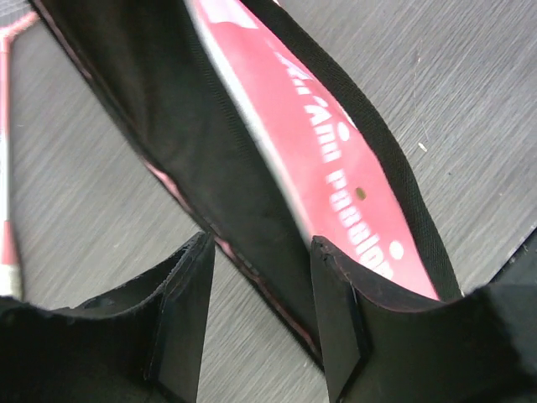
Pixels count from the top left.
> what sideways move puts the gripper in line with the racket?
Roughly 28.4 centimeters to the left for the racket.
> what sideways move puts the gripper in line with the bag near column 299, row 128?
Roughly 2.6 centimeters to the right for the bag near column 299, row 128.
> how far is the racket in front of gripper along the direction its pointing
Looks like 32.8 centimeters.
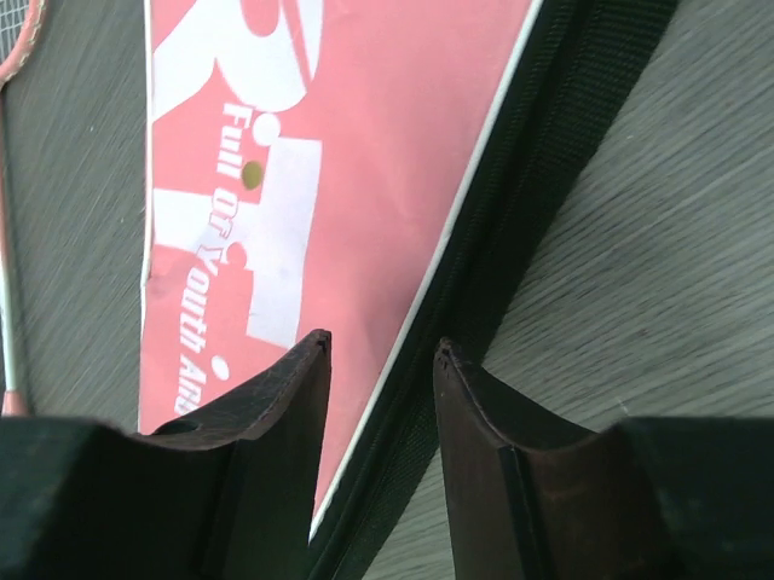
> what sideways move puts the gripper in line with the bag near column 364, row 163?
Roughly 0.6 centimeters to the left for the bag.
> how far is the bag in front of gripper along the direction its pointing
Looks like 5.9 centimeters.
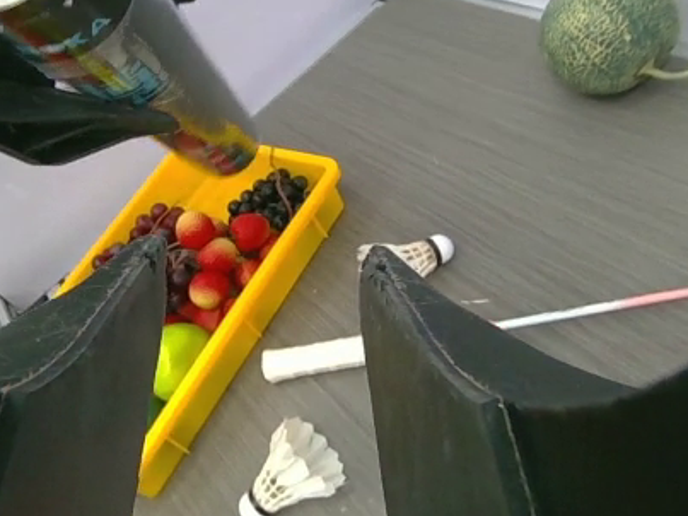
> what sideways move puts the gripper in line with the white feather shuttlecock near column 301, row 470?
Roughly 2.5 centimeters to the right for the white feather shuttlecock near column 301, row 470.
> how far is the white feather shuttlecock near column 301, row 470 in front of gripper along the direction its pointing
Looks like 7.1 centimeters.
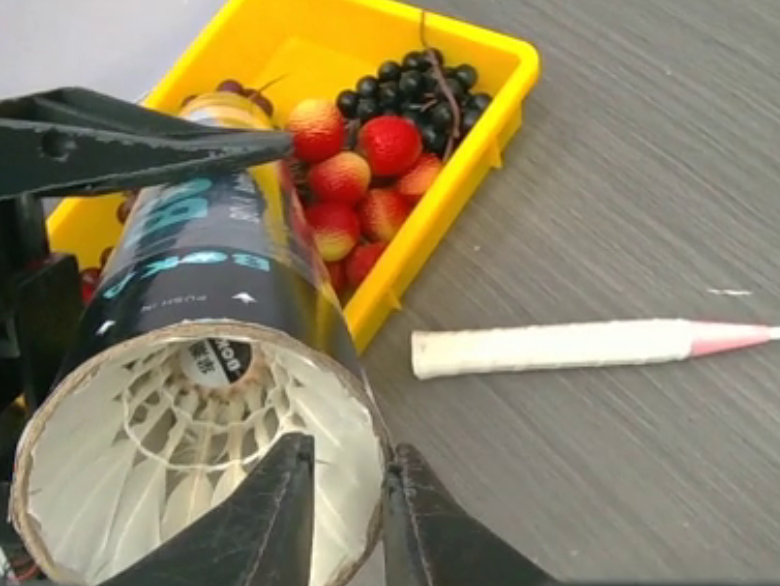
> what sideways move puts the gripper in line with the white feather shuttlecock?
Roughly 4.3 centimeters to the left for the white feather shuttlecock.
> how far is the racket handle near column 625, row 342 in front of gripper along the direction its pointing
Looks like 23.0 centimeters.
